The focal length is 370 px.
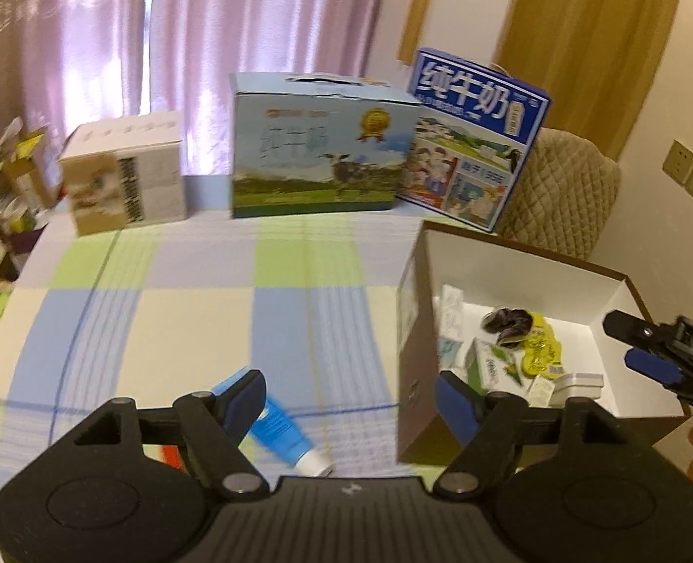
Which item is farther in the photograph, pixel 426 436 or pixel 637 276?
pixel 637 276

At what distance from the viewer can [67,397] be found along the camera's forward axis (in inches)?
11.64

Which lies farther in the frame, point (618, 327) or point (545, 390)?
point (545, 390)

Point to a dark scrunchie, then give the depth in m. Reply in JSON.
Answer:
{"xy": [508, 321], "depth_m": 0.458}

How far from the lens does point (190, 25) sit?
3.368ft

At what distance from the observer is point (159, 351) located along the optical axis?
36.7cm

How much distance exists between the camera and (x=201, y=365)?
368 mm

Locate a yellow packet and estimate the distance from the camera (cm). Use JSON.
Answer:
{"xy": [543, 349], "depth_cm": 44.5}

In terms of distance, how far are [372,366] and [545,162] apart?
60.9 cm

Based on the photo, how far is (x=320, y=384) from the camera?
38.2cm

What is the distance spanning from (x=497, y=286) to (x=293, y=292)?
276 millimetres

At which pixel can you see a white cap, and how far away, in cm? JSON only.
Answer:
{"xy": [314, 463], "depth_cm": 29.3}

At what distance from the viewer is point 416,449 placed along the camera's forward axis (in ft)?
0.99

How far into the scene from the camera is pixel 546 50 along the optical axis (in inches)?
21.84

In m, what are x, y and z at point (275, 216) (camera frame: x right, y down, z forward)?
(-0.113, -0.103, 0.574)

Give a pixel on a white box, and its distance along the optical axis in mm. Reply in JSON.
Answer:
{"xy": [124, 170], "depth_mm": 426}

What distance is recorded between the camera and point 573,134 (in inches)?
27.17

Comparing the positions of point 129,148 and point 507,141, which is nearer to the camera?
point 129,148

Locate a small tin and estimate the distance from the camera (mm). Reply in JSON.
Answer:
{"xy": [580, 383], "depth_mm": 359}

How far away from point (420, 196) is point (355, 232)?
0.550 feet

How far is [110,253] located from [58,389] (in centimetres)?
21.8

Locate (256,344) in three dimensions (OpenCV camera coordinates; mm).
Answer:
(-100, 70, 402)
